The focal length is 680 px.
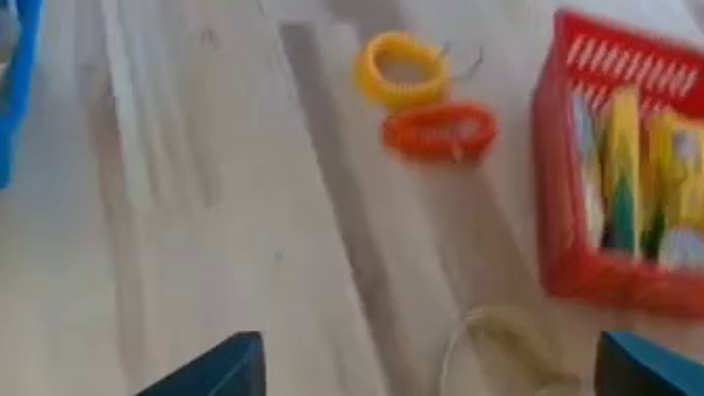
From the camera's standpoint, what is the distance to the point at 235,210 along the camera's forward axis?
305 millimetres

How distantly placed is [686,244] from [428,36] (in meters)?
0.187

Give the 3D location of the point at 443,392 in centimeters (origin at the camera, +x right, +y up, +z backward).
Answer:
(3.8, -8.1, -27.7)

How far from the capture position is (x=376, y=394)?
0.889ft

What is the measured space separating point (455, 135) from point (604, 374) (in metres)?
0.260

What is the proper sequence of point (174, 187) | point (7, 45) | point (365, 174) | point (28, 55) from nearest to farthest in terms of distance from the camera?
point (28, 55) → point (7, 45) → point (174, 187) → point (365, 174)

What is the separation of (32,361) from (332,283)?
0.120 metres

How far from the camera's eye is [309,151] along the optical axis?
333mm

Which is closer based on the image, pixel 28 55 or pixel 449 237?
pixel 28 55

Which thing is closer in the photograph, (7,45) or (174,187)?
(7,45)

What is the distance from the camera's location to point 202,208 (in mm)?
301

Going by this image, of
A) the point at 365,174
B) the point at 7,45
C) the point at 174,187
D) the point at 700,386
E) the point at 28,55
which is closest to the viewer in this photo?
the point at 700,386

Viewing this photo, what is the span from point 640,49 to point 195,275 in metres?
0.260

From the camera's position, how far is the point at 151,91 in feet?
1.087

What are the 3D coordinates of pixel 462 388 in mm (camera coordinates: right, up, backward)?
(47, -81, -281)

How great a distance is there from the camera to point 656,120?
1.100 ft

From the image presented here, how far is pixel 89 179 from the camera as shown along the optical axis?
0.970 feet

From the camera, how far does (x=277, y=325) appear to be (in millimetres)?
278

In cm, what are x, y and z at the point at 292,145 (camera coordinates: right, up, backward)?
(-2.8, 2.5, -33.3)

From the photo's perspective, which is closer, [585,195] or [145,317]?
[145,317]

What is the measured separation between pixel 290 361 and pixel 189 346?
0.130 feet

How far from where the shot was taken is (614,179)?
12.36 inches

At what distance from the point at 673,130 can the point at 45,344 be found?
0.969 feet
